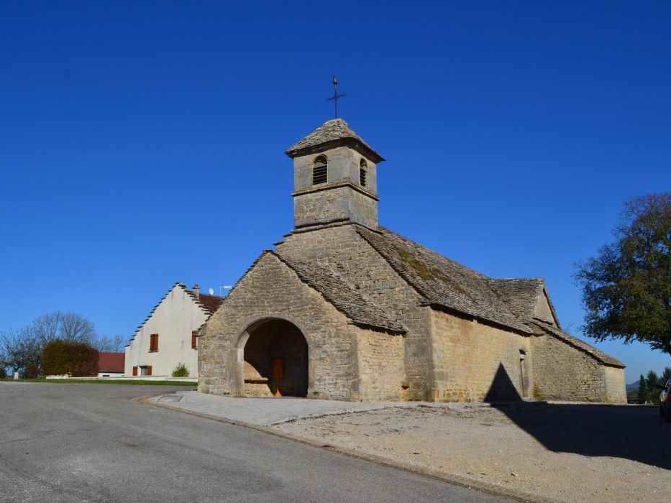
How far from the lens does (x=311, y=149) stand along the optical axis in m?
24.9

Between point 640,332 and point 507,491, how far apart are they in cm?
2606

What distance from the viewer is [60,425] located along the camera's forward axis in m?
11.4

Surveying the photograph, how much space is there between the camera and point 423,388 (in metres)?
20.0

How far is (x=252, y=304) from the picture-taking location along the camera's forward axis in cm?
2038

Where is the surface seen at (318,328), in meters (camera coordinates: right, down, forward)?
(-0.52, 2.39, 19.15)

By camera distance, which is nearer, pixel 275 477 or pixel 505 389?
pixel 275 477

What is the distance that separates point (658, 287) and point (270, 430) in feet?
79.9

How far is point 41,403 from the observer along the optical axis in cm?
1569

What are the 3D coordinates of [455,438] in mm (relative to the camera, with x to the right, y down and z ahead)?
(2316, 3616, 11879)

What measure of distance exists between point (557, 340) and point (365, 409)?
16529 millimetres

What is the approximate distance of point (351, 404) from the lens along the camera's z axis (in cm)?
1696

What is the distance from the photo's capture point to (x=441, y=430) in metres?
12.9

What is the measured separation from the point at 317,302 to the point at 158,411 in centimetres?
643

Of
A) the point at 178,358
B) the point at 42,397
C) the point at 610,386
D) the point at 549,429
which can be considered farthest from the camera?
the point at 178,358

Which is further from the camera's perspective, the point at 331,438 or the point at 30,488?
the point at 331,438

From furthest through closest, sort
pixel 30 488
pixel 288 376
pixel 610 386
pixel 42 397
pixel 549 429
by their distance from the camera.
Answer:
pixel 610 386, pixel 288 376, pixel 42 397, pixel 549 429, pixel 30 488

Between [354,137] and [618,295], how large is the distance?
16626 mm

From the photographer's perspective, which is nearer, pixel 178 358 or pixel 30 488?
pixel 30 488

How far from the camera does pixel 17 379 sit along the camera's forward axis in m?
36.4

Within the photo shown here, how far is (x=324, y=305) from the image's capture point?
19138mm

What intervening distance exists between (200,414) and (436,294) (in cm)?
1031

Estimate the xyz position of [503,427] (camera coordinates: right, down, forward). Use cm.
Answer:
(380, 399, 1392)
